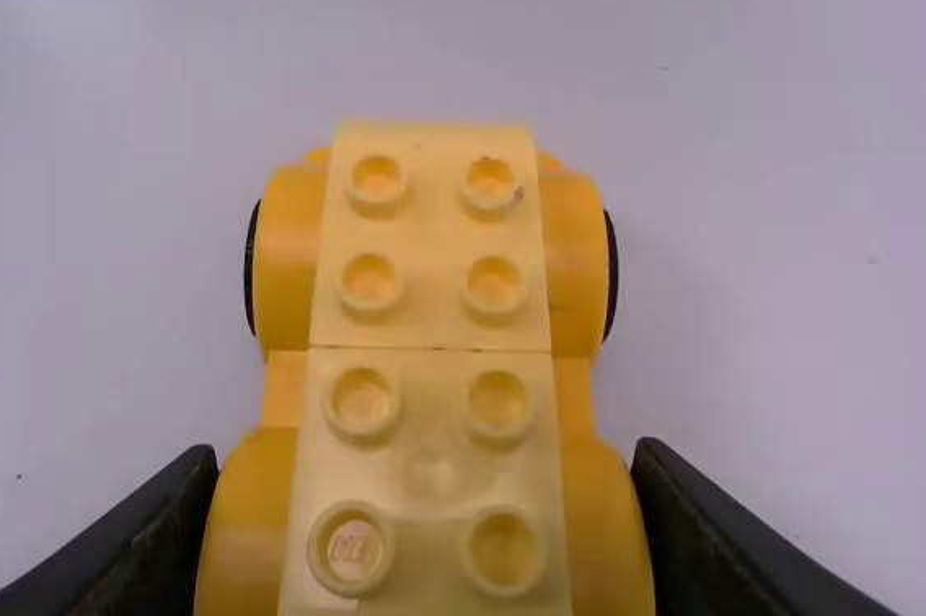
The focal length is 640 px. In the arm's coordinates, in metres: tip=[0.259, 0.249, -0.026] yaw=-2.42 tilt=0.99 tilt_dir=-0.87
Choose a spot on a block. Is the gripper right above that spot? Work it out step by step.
Block: pixel (429, 519)
Spot straight below the gripper: (427, 479)
Error right in the picture ≈ 0.000 m
Error up in the picture ≈ -0.008 m
Picture right, in the arm's axes = (cos(yaw), sin(yaw)) = (cos(-2.42), sin(-2.42)) = (-0.751, -0.661)
Picture up, in the arm's axes = (-sin(yaw), cos(yaw)) = (0.661, -0.751)
Move = error right × picture right + error up × picture up = 0.000 × (-0.751, -0.661) + (-0.008) × (0.661, -0.751) = (-0.005, 0.006) m
Target = tip + move = (0.259, 0.249) + (-0.005, 0.006) = (0.254, 0.255) m
Distance to move = √((-0.005)² + 0.006²) = 0.008 m
Lined up (within 0.02 m)? 0.008 < 0.02, so yes
